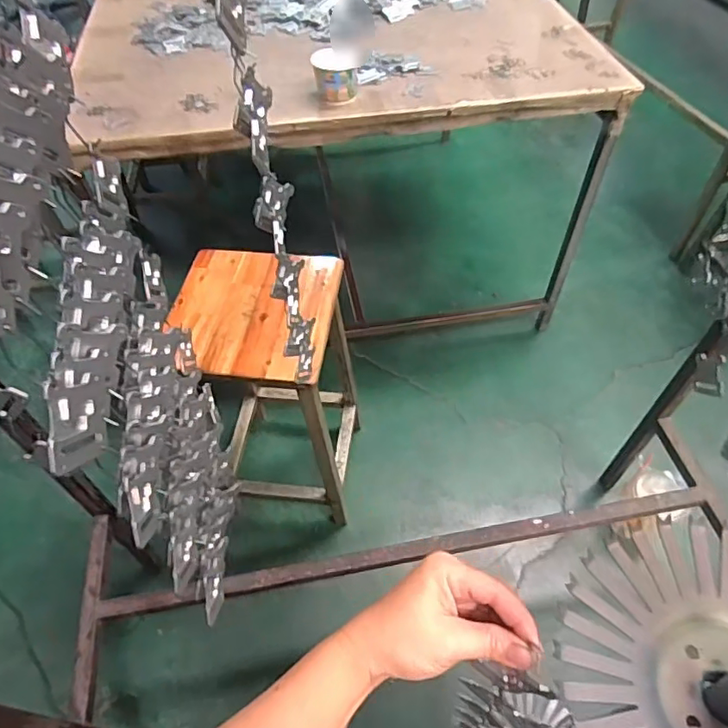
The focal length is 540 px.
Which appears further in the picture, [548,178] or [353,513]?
[548,178]

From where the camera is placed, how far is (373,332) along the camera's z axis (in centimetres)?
171.3

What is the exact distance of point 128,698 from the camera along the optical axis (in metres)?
1.146

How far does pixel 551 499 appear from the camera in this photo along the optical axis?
1.411 metres

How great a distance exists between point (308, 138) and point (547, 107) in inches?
20.64

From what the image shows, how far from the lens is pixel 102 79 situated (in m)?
1.217

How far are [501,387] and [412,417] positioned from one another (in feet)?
0.955

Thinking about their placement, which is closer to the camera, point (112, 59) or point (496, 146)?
point (112, 59)

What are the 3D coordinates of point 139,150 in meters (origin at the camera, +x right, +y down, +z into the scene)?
(-0.446, -0.423, 1.078)

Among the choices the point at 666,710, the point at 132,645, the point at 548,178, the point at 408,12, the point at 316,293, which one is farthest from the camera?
the point at 548,178

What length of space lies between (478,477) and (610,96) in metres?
0.951

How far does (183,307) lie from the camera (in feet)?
3.294

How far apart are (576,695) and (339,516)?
42.41 inches

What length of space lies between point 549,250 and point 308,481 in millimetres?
1163

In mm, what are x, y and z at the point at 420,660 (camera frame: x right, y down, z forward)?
(35, 182, 334)

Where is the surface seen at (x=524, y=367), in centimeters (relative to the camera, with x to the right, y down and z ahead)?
(49.5, 0.9, 167.3)

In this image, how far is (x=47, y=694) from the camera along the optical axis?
1163 mm

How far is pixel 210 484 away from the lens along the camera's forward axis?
55.0cm

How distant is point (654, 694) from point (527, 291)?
64.05 inches

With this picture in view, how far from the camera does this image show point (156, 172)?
7.295 ft

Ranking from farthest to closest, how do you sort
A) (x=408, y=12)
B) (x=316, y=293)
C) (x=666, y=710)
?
(x=408, y=12), (x=316, y=293), (x=666, y=710)

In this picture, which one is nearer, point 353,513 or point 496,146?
point 353,513

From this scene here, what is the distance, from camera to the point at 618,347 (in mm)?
1747
